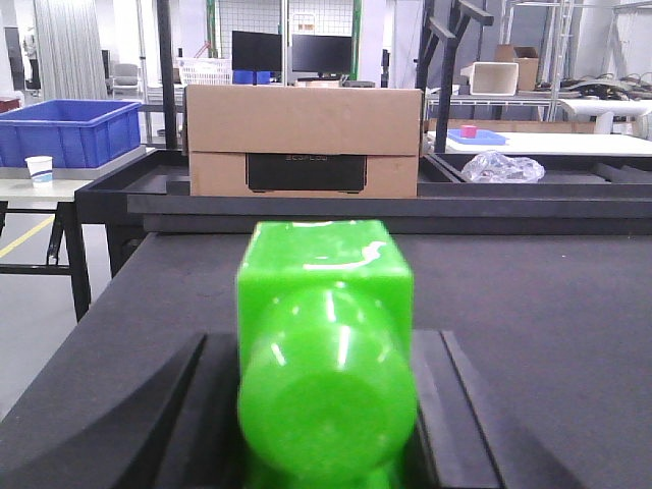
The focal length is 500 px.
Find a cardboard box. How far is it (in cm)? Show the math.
Pixel: (304, 139)
Edge pixels: (188, 140), (419, 144)
Size in the image = sqrt((419 - 188)^2 + (144 - 140)^2) = 231 px
True size: about 44.0 cm
Distance from the camera = focal length * true size / size in the image = 500 * 44.0 / 231 = 95.2 cm
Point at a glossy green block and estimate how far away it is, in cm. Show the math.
Pixel: (324, 307)
Edge pixels: (238, 355), (410, 354)
Size in the image = sqrt((410 - 238)^2 + (355 - 354)^2) = 172 px
True size: about 2.9 cm
Distance from the camera = focal length * true size / size in the image = 500 * 2.9 / 172 = 8.4 cm
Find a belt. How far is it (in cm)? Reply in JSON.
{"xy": [530, 307], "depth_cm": 73.5}
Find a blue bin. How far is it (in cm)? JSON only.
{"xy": [66, 133], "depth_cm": 139.1}
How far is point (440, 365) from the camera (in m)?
0.095
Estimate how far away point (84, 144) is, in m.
1.403
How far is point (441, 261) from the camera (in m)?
0.887
